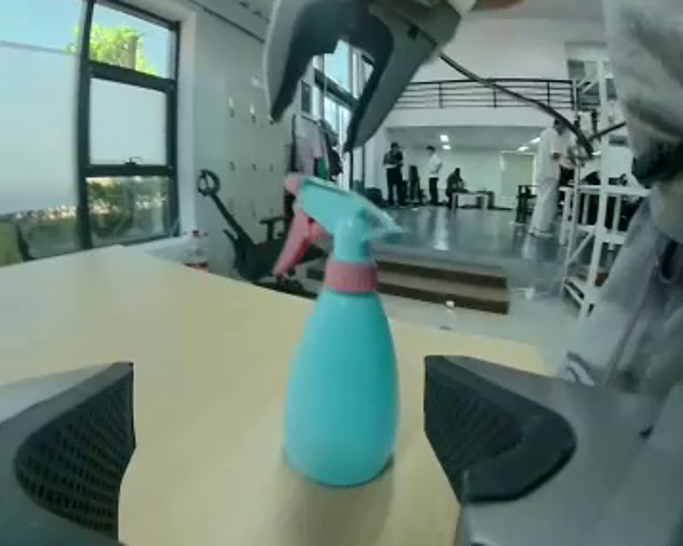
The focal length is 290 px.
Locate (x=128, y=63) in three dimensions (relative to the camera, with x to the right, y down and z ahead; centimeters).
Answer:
(-186.5, -186.9, 170.5)

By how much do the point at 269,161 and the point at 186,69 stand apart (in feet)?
4.239

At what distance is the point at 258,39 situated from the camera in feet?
9.038

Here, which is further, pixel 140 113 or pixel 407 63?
pixel 140 113

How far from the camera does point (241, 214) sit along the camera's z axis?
2508 millimetres

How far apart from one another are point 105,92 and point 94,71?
21.0 cm

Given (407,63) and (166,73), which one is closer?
(407,63)

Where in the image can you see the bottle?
[342,386]

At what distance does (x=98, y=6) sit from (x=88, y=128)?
1.155m

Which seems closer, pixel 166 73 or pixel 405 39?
pixel 405 39

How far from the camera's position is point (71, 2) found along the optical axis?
3.332 feet

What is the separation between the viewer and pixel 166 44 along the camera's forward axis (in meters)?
1.983

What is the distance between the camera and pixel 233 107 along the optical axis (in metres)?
2.125

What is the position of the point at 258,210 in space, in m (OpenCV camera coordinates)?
(-0.821, -0.615, 2.740)

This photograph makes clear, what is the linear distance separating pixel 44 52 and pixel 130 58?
2.649 feet

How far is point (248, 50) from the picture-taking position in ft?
8.724

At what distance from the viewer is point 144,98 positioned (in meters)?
1.950

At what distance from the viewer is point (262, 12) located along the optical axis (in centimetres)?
244.8
